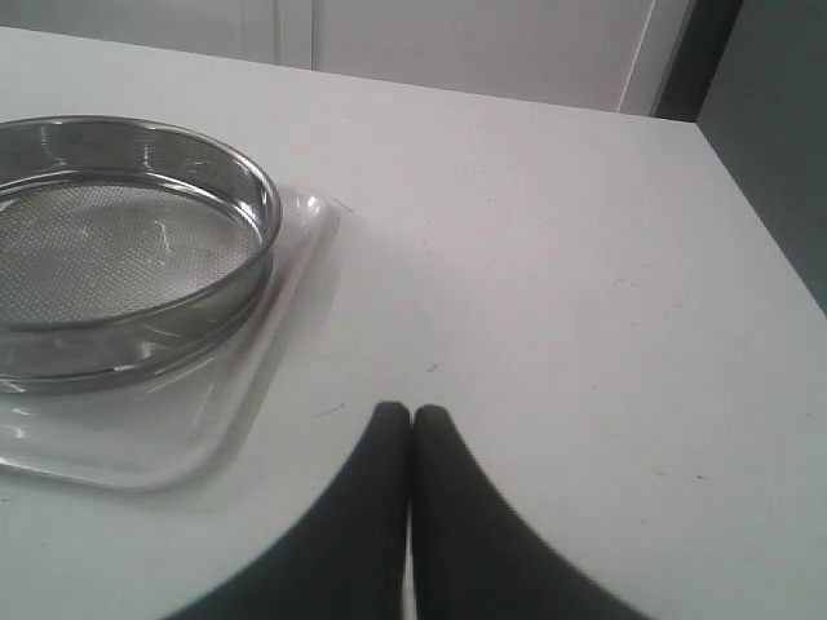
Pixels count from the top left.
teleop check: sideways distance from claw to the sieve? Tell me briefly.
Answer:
17.0 cm to the left.
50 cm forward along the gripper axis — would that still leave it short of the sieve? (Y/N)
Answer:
N
